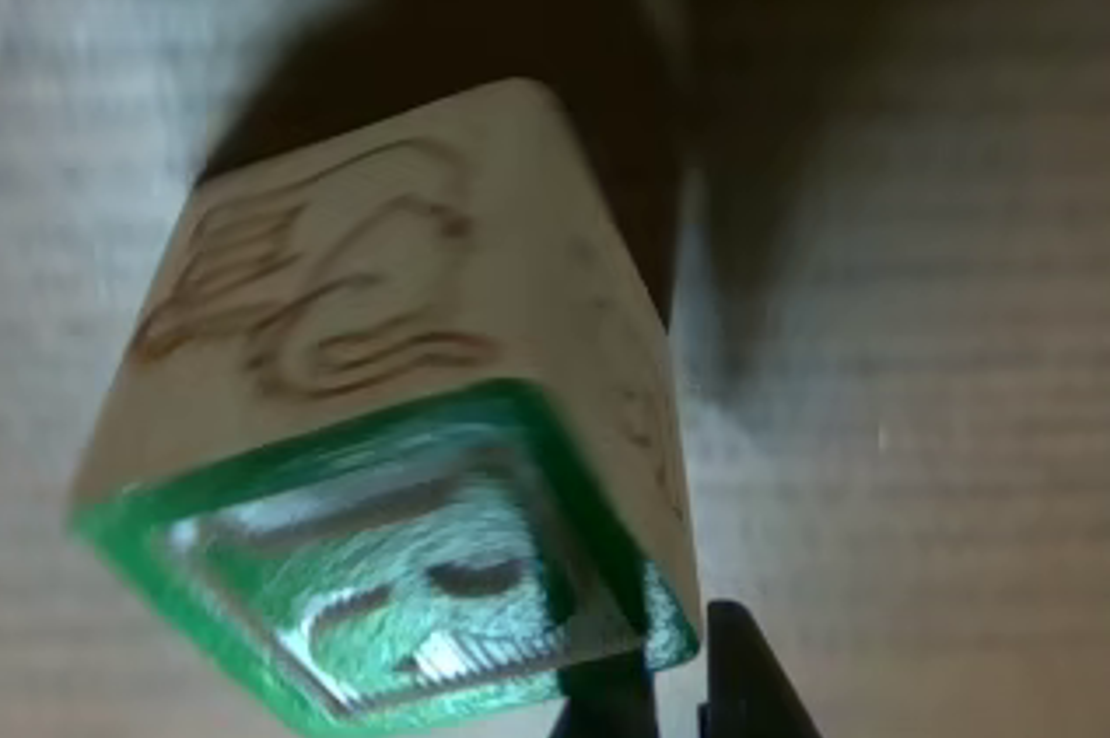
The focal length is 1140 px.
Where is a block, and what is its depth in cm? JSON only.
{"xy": [379, 487], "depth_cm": 6.8}
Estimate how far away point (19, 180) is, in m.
0.084
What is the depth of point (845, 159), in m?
0.088
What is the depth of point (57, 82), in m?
0.079
